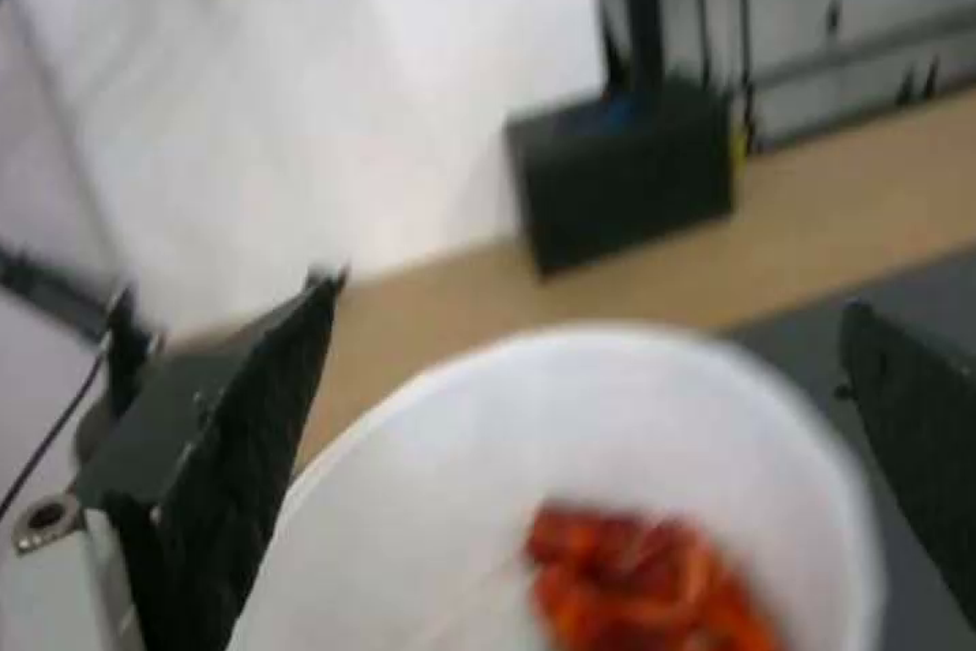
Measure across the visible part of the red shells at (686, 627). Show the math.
True size ≈ 10.1 cm
Edge pixels: (549, 634), (766, 623)
Size in the image = √((766 − 549)² + (634 − 623)²) = 217 px
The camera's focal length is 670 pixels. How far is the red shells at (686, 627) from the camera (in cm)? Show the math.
Depth = focal length × true size / size in the image = 670 × 10.1 / 217 = 31.2 cm
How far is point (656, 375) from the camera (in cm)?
33.0
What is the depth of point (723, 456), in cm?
30.6
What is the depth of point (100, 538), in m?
0.076
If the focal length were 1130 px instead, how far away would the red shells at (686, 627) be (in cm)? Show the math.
Depth = focal length × true size / size in the image = 1130 × 10.1 / 217 = 52.6 cm
